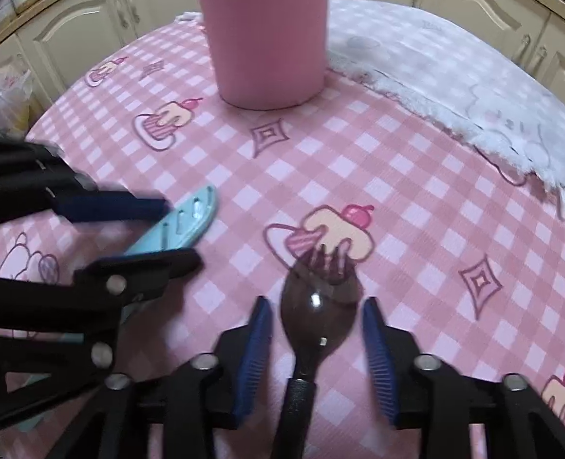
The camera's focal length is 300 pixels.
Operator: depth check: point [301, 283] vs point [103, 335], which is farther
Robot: point [301, 283]
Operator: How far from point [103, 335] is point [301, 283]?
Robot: 83mm
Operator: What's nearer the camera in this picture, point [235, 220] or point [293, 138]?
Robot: point [235, 220]
